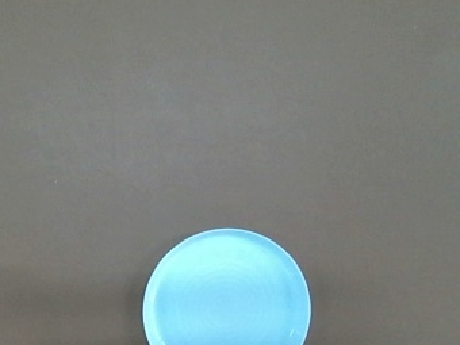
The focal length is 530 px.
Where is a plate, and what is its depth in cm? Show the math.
Position in the image: (229, 299)
Edges: (144, 311), (310, 311)
Size in pixels = 310 - 144 = 166 px
Actual size ≈ 18.5 cm
Depth = focal length * actual size / size in pixels = 530 * 18.5 / 166 = 59.1 cm
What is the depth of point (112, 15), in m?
0.57
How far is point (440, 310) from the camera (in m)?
0.60
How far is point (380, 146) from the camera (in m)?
0.58
